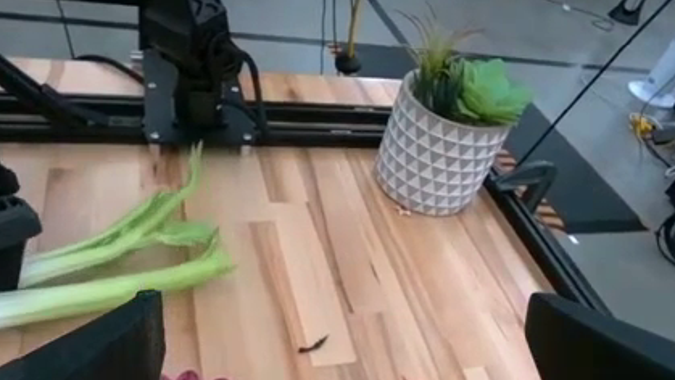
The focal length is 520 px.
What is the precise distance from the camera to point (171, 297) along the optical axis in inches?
17.81

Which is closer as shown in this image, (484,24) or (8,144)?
(8,144)

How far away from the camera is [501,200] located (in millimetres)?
670

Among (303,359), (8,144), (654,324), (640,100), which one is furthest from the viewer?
(640,100)

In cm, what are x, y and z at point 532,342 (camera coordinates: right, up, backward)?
(4.0, -3.1, -10.8)

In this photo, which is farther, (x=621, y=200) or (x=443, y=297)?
(x=621, y=200)

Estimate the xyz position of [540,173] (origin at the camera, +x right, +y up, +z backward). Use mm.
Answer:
(257, 21, -686)

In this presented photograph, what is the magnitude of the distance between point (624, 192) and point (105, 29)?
2.449m

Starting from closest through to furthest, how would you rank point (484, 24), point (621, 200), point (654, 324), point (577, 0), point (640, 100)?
point (654, 324), point (621, 200), point (640, 100), point (484, 24), point (577, 0)

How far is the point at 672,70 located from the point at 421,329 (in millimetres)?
3272

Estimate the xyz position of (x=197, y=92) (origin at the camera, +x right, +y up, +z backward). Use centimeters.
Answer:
(-15.8, 10.9, -58.7)

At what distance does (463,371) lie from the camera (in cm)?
47.1

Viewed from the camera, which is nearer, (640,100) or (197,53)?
(197,53)

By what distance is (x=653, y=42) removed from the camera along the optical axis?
4060 millimetres

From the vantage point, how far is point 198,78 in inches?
22.80

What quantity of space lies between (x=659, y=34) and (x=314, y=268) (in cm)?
459.2

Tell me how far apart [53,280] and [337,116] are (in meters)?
0.418

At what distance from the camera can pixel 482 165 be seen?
1.956ft

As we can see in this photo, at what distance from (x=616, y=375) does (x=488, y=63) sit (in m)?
0.542

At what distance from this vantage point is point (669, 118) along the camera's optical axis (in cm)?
302.9

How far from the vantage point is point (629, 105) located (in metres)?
3.163

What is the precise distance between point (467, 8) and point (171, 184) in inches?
142.33

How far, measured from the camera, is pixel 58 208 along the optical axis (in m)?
0.497
